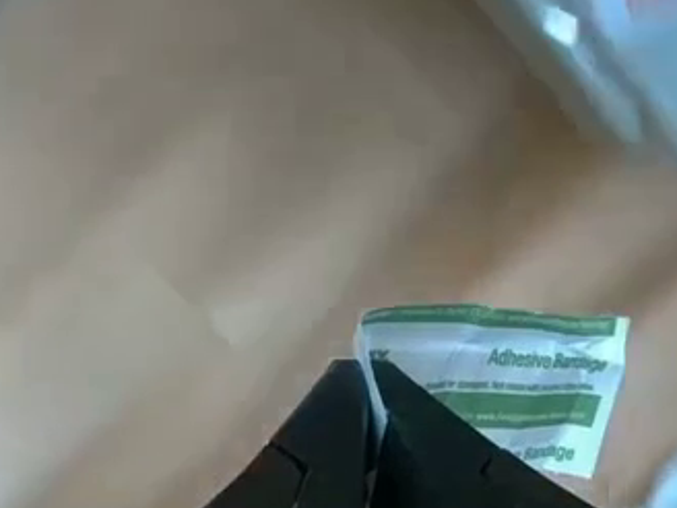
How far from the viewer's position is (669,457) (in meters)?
0.23

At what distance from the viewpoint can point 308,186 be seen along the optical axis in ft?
0.71

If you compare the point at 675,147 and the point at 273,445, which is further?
the point at 675,147

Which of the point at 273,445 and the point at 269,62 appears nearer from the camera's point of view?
the point at 273,445

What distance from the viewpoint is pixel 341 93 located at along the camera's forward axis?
0.694 feet

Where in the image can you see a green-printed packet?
[502,385]

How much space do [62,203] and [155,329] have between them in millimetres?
52

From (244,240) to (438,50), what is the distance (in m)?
0.09

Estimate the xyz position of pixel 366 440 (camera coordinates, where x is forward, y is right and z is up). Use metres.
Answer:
(0.082, 0.003, -0.023)

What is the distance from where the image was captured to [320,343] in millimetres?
225

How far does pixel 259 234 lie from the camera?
8.60 inches

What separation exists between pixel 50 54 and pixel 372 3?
102 millimetres

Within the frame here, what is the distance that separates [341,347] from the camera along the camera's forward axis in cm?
22.5

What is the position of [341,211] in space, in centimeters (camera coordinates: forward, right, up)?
(21.8, 0.1, 1.3)

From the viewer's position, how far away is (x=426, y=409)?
87 millimetres

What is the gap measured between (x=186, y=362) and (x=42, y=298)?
5.4 cm

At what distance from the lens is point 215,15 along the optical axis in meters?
0.21
